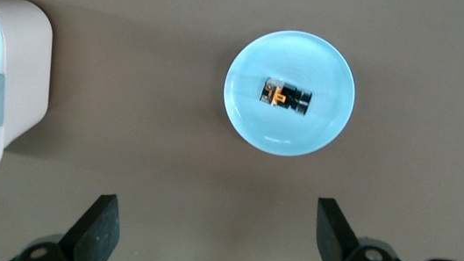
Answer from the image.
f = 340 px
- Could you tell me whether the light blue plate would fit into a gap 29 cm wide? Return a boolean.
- true
